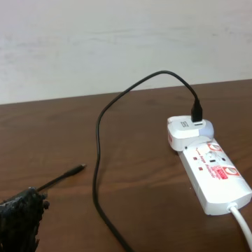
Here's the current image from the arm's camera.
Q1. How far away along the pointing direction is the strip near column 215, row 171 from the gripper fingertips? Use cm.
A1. 18.0 cm

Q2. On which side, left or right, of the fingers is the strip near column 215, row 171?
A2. Right

